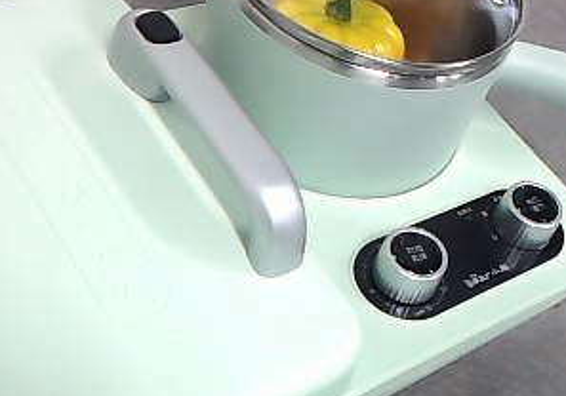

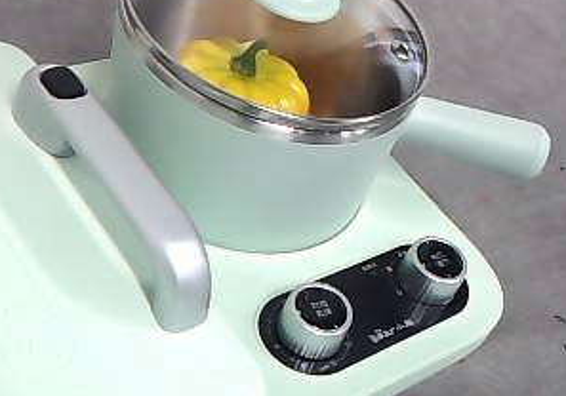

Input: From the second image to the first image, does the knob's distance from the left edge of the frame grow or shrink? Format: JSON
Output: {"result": "grow"}
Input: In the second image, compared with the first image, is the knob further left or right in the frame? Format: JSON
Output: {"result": "left"}
